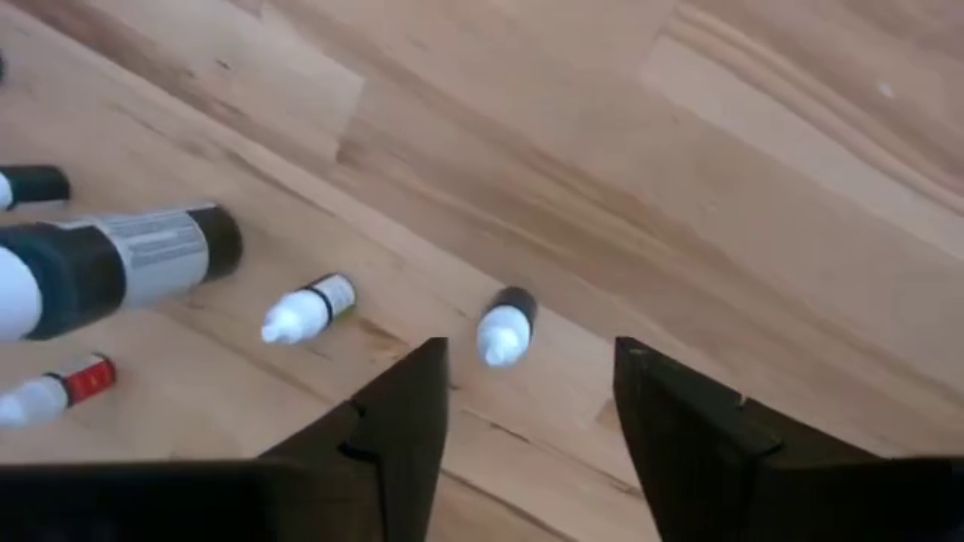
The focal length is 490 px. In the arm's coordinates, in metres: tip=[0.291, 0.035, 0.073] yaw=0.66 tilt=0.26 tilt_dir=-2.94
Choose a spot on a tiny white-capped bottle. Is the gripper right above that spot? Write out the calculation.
Tiny white-capped bottle: at (505, 328)
Where the gripper would land: (568, 269)
Offset right in the image ≈ -0.017 m
Offset up in the image ≈ -0.012 m
Image right, in the arm's axes = (cos(yaw), sin(yaw)) = (cos(0.66), sin(0.66)) = (0.790, 0.613)
Image up, in the arm's axes = (-sin(yaw), cos(yaw)) = (-0.613, 0.790)
Move = offset right × image right + offset up × image up = -0.017 × (0.790, 0.613) + (-0.012) × (-0.613, 0.790) = (-0.006, -0.020) m
Goal = tip + move = (0.291, 0.035) + (-0.006, -0.020) = (0.285, 0.015) m
Length of the move = √((-0.006)² + (-0.020)²) = 0.021 m
Lined up (within 0.02 m)? 0.021 ≥ 0.02, so no
